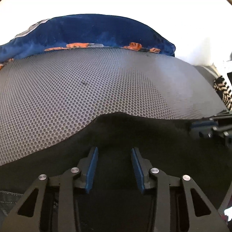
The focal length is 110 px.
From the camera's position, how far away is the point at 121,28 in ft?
0.86

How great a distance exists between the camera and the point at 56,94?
16.4 centimetres

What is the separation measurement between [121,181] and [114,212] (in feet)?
0.12

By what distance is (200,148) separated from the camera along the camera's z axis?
15.3 centimetres

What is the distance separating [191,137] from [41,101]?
0.27 metres

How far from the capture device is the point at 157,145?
142 millimetres

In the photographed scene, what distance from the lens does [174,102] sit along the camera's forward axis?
0.730 ft

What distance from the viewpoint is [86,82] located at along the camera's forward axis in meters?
0.20

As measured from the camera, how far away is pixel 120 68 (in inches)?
9.69

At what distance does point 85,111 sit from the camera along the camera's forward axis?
15.9cm

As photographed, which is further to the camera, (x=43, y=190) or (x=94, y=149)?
(x=94, y=149)

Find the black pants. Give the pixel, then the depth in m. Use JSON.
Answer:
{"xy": [131, 136], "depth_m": 0.140}

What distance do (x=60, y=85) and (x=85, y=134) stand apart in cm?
11.2

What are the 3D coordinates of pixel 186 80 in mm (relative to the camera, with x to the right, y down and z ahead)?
(249, -126, 320)

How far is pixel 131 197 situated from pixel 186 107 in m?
0.23

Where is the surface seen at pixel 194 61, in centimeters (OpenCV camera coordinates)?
(56.2, -39.7, 56.4)

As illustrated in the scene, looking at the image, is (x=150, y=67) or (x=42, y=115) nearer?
(x=42, y=115)
